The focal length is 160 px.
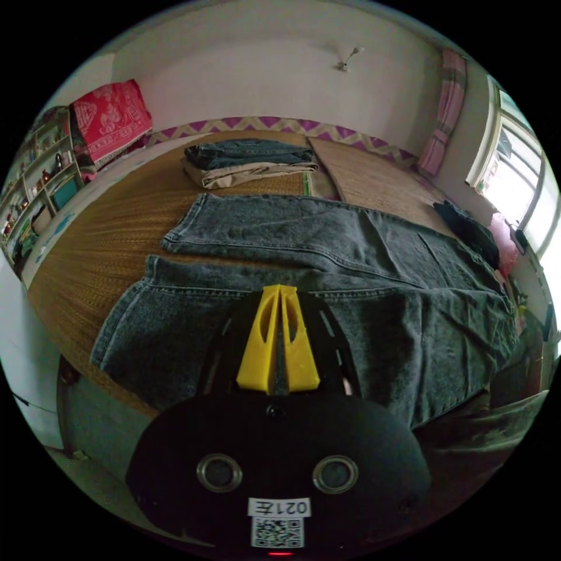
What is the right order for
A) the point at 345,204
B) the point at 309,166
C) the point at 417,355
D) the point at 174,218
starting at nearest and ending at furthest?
the point at 417,355
the point at 174,218
the point at 345,204
the point at 309,166

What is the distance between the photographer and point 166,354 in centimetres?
15.5

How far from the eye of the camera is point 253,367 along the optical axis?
0.067m

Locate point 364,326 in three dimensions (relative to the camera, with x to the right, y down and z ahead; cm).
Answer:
(11.2, 5.6, 20.9)

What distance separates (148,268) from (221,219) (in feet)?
0.534

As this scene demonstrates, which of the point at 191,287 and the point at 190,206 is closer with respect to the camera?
the point at 191,287

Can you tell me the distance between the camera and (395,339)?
0.198 metres

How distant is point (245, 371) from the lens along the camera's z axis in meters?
0.065

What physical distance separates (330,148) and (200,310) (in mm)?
1449

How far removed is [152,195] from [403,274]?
0.694m

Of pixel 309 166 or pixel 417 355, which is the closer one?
pixel 417 355

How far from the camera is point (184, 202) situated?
1.102 feet

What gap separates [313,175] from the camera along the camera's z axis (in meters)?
0.538

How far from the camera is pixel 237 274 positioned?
224mm

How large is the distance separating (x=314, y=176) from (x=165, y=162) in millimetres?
775

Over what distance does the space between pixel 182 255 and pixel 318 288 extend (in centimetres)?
22.1

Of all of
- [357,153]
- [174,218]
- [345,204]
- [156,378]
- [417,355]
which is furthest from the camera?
[357,153]

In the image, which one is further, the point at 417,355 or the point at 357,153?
the point at 357,153

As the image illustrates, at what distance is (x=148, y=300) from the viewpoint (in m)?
0.188

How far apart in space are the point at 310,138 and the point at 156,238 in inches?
67.03

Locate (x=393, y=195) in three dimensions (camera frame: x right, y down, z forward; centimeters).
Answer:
(47.6, -39.1, 55.6)

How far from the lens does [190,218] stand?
291mm

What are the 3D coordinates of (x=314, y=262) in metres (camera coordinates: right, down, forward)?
(0.048, -0.036, 0.248)
